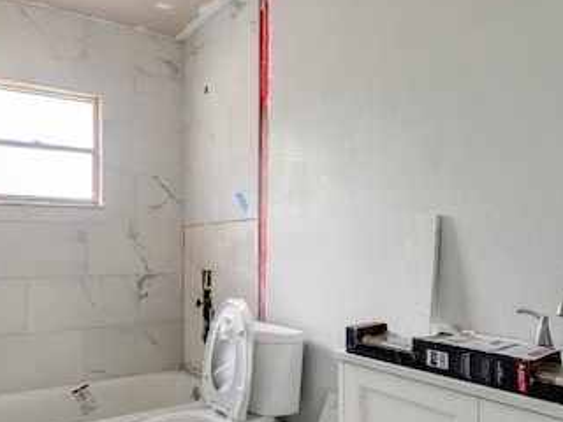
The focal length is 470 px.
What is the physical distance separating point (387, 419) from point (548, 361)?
44 centimetres

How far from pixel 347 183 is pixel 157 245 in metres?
1.67

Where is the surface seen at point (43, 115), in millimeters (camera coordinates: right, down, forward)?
(-1483, -588, 2923)

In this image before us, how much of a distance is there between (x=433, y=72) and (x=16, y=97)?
7.99 ft

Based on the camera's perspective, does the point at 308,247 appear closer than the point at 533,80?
No

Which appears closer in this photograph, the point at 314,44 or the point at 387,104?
the point at 387,104

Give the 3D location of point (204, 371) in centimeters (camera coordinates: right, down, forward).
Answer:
(-38, 80, 228)

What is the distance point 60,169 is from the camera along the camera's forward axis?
2.95 m

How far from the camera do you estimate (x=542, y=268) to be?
1372 mm

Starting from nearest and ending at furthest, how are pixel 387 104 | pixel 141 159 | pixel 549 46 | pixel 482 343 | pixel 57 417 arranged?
pixel 482 343, pixel 549 46, pixel 387 104, pixel 57 417, pixel 141 159

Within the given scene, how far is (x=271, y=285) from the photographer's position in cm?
245

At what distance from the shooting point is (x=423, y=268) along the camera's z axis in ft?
5.45

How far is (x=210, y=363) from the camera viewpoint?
7.45ft

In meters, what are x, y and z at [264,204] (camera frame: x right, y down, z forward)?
(-0.09, -0.03, 2.53)

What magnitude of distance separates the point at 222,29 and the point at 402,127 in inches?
63.5

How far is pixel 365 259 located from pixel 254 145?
1005mm

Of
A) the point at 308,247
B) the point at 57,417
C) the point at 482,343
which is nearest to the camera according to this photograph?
the point at 482,343

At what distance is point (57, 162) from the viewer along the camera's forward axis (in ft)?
9.65

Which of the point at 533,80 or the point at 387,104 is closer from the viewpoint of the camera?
the point at 533,80

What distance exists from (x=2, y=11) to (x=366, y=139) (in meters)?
2.32

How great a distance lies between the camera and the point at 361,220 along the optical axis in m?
1.96

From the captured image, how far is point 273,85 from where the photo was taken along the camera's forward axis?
249 centimetres

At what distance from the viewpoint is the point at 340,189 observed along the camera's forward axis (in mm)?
2063
